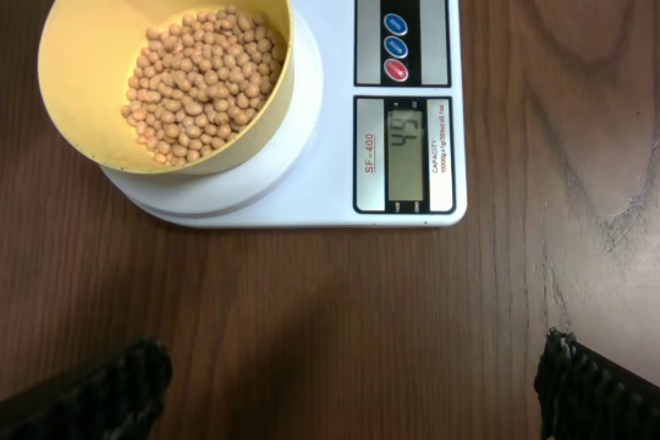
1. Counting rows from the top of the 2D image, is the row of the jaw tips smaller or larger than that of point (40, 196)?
Larger.
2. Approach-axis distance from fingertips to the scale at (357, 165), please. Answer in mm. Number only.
136
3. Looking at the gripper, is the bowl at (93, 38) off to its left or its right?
left
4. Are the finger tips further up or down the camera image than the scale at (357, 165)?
Down.
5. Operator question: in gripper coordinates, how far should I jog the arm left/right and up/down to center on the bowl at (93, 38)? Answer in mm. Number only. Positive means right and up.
(-130, 68)
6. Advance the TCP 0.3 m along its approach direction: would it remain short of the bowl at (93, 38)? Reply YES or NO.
NO.
